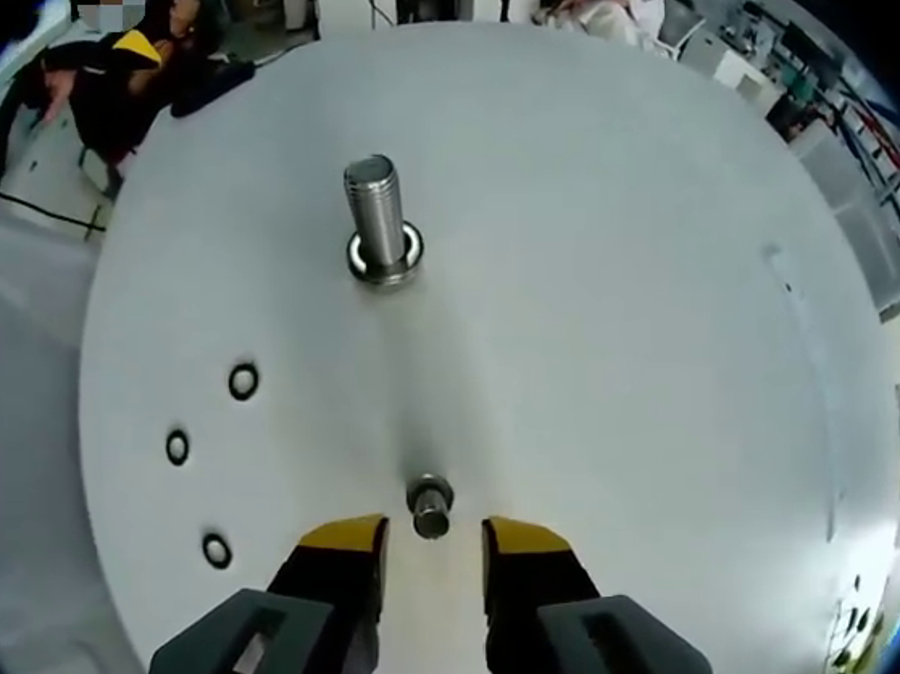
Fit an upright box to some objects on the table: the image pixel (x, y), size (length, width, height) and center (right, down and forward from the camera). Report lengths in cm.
- large silver metal bolt: [429, 499], [2.2, 1.8, 2.1], [-0.6, 6.3, 11.9] cm
- large silver metal bolt: [384, 249], [3.2, 2.3, 6.5], [-2.7, -4.1, 13.4] cm

